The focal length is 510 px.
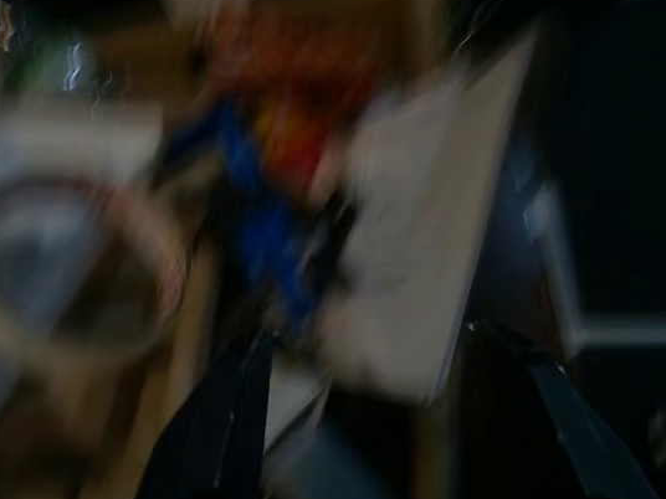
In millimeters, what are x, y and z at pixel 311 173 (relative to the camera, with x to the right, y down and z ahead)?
(-11, -39, 262)

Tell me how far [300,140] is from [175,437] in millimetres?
221

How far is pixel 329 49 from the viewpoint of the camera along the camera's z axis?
26.7cm

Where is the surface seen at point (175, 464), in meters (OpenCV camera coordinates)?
(-0.021, 0.029, 0.066)

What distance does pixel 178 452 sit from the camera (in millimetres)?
67

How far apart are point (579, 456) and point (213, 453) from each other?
49 mm

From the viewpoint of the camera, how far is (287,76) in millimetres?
273

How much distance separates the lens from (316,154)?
26.9cm

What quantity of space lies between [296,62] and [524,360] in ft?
0.744

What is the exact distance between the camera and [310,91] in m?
0.277

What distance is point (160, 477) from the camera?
6.5 centimetres

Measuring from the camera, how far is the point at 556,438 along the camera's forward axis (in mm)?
68

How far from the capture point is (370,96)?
0.277 m

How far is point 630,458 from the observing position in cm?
6.9

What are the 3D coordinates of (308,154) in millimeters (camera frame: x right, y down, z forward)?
(-13, -50, 271)
